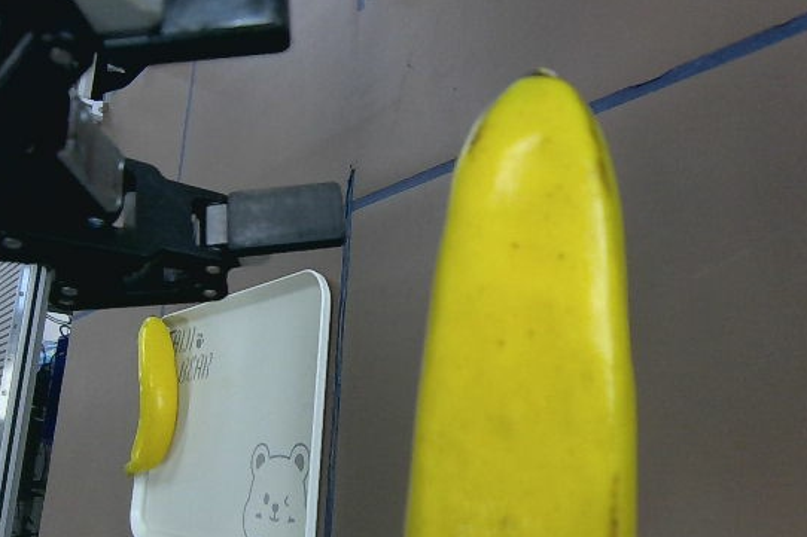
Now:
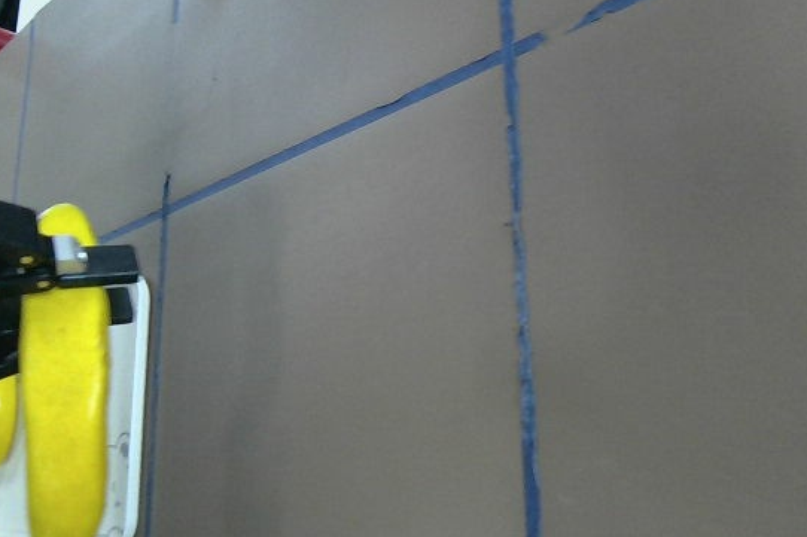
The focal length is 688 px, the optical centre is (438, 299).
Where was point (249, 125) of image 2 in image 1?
[454, 113]
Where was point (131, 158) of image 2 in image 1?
[309, 152]
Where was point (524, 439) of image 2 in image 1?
out of view
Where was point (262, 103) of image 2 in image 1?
[471, 88]
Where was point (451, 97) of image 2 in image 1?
[740, 70]
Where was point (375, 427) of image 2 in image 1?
hidden
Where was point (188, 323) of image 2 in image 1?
[377, 329]
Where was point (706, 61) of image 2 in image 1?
out of view
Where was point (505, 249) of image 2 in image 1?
out of view
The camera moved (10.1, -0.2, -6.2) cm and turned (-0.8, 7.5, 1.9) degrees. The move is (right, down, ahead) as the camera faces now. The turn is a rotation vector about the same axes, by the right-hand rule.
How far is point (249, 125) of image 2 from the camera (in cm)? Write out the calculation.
In image 1: (454, 113)
Lens distortion: small
With the camera's turn undone = (454, 113) rotated by (0.8, -7.5, -1.9) degrees = (357, 103)
Parallax in x = 357 - 249 = 108 px
Pixels from centre = 357 - 438 = -81 px
Depth = (focal length * move right - pixels from centre * move ahead) / parallax = (688 * 10.1 - (-81) * (-6.2)) / 108 = (6948.8 - 502.2) / 108 = 6446.6 / 108 = 59.7 cm
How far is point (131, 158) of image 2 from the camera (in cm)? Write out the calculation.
In image 1: (309, 152)
Lens distortion: small
With the camera's turn undone = (309, 152) rotated by (0.8, -7.5, -1.9) degrees = (207, 143)
Parallax in x = 207 - 131 = 76 px
Pixels from centre = 207 - 438 = -231 px
Depth = (focal length * move right - pixels from centre * move ahead) / parallax = (688 * 10.1 - (-231) * (-6.2)) / 76 = (6948.8 - 1432.2) / 76 = 5516.6 / 76 = 72.6 cm
